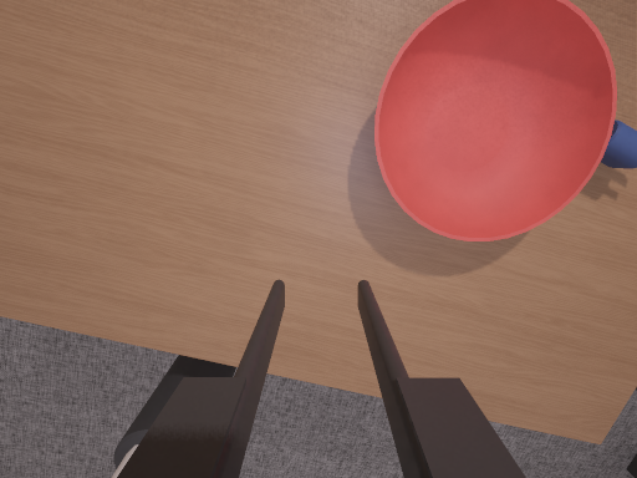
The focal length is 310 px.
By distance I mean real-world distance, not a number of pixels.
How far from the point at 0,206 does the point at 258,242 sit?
0.231 m

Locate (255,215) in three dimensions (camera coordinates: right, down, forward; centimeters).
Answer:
(-5.7, -2.1, 28.6)

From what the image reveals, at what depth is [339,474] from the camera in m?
1.211

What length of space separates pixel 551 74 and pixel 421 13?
11.0 cm

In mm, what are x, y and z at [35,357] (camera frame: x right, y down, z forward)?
(-957, 402, 1064)

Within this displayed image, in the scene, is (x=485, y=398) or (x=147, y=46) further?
(x=485, y=398)

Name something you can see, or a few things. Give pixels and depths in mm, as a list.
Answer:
- plug (621, 147): 238 mm
- bowl (495, 116): 262 mm

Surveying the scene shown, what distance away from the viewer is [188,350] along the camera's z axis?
32.2cm

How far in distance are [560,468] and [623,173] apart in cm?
148.3

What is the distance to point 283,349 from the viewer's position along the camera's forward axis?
322mm

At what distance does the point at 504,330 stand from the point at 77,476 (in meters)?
1.632

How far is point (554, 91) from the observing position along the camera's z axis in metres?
0.245

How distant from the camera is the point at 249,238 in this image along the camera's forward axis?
29.1cm

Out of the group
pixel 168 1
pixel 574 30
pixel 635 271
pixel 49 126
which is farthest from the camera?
pixel 635 271

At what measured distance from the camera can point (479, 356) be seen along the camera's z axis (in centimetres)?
32.7

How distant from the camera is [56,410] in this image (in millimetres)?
1120

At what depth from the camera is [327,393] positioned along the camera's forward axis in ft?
3.652

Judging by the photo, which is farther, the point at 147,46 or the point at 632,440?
the point at 632,440
